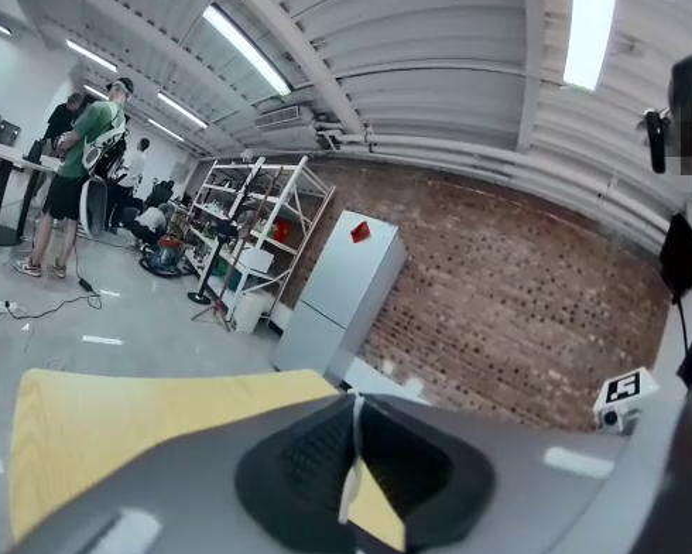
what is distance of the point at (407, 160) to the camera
210.5 centimeters
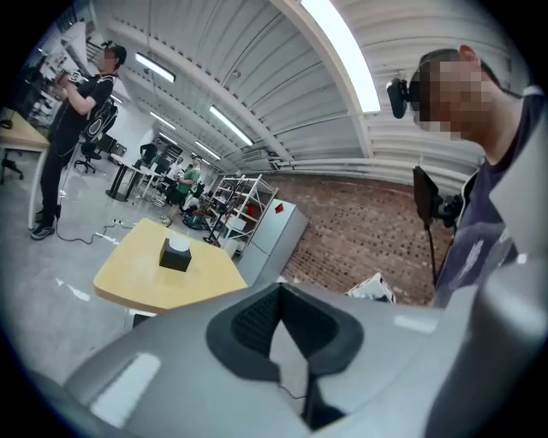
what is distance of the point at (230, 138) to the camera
363.0 centimeters
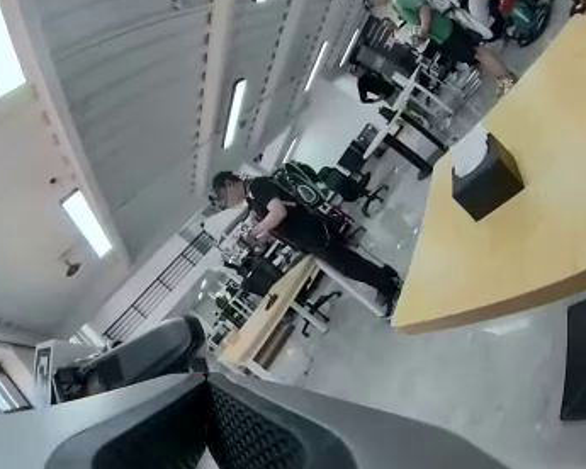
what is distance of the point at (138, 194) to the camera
294.5 centimeters
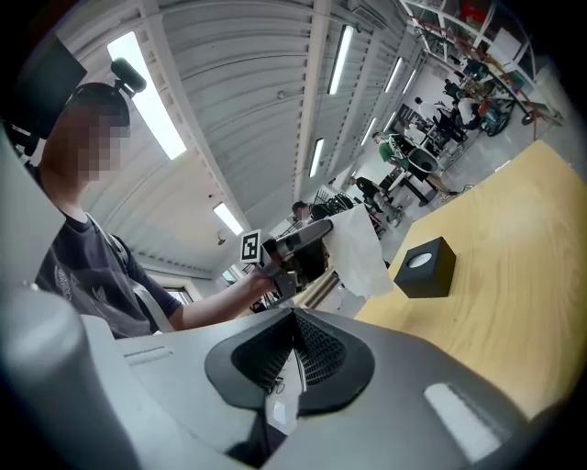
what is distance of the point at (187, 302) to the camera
250.3 centimeters
